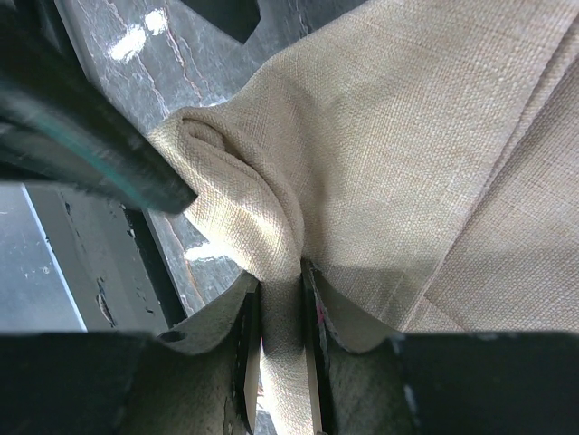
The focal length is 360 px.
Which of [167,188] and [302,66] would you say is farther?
[302,66]

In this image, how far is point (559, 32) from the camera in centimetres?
8.4

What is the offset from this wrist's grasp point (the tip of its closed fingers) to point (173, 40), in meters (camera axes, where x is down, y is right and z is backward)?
(-0.100, -0.049, -0.008)

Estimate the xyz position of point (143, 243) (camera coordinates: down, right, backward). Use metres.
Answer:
(0.016, -0.090, -0.221)

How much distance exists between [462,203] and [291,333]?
71 mm

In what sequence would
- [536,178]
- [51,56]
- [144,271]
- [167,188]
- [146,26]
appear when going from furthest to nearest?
[144,271] → [146,26] → [536,178] → [167,188] → [51,56]

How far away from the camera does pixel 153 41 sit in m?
0.164

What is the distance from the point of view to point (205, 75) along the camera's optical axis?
153mm

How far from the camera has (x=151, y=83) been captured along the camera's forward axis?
0.173m

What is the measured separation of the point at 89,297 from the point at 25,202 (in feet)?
0.315

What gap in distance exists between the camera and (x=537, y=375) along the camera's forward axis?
32mm

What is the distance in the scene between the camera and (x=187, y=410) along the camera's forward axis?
0.055 m

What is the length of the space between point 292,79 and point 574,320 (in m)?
0.118

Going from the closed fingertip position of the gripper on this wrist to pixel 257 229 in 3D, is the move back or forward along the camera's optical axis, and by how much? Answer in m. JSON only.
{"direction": "back", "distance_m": 0.032}

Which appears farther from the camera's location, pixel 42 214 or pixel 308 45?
pixel 42 214

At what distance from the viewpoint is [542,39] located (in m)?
0.086

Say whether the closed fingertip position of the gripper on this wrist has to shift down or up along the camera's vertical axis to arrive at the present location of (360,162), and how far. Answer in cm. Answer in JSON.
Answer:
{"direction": "up", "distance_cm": 3.9}

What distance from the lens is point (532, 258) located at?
4.19 inches

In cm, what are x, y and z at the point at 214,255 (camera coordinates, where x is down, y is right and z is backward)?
(1.9, -3.8, -18.6)

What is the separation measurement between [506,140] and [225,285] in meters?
0.143

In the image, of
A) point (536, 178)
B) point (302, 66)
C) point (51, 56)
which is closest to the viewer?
point (51, 56)

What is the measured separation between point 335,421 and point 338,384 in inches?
0.51

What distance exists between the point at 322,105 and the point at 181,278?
0.446 feet

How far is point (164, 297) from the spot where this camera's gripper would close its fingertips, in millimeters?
114

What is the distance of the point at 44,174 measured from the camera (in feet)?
0.250

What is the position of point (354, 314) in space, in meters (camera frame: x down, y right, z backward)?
(0.024, 0.017, -0.089)

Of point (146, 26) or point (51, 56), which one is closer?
point (51, 56)
